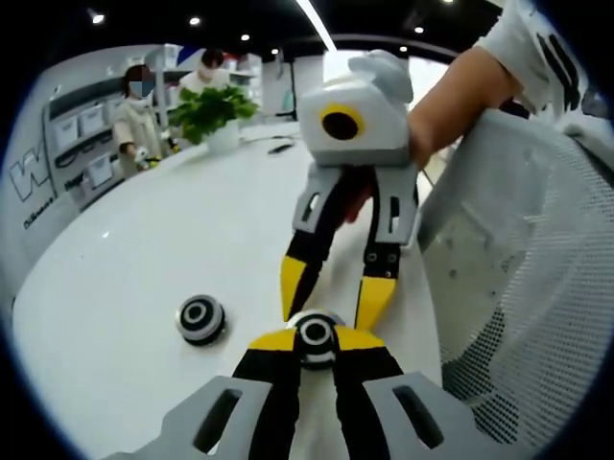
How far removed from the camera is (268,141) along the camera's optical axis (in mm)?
799

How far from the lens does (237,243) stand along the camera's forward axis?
9.11 inches

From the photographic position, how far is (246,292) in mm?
173

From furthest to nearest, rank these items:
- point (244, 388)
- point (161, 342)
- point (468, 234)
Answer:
point (468, 234) → point (161, 342) → point (244, 388)

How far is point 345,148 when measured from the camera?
0.421 ft

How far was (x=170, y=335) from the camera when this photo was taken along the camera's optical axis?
0.130m

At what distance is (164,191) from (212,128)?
318mm

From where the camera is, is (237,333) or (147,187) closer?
(237,333)

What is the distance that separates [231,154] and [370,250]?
69.7cm

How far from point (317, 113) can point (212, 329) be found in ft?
0.534

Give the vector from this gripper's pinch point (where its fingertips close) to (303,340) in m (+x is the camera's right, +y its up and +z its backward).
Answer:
(-0.009, -0.008, -0.001)

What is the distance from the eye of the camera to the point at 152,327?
0.133 meters

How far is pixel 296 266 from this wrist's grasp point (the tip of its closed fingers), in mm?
49

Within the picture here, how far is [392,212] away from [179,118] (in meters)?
0.793

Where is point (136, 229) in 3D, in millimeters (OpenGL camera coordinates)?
(-332, 11, -280)

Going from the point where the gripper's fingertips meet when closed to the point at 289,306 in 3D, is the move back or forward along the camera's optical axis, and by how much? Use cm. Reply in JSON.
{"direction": "forward", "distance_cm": 2.6}

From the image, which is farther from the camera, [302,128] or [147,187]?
[147,187]

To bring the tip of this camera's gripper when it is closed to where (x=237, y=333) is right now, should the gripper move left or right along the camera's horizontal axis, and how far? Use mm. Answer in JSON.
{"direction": "left", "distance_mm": 62}

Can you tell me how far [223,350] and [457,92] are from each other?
34.7 centimetres

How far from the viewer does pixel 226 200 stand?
0.331m

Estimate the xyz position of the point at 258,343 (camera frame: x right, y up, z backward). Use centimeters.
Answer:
(-2.6, -5.3, -8.7)

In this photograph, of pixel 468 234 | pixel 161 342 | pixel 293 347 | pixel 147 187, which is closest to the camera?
pixel 293 347

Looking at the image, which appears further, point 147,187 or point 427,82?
point 427,82

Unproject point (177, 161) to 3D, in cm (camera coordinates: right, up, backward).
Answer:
(-63.6, 34.7, -76.2)

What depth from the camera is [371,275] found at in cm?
12.2

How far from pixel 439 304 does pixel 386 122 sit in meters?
0.176

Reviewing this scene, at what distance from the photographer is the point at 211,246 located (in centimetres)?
22.9
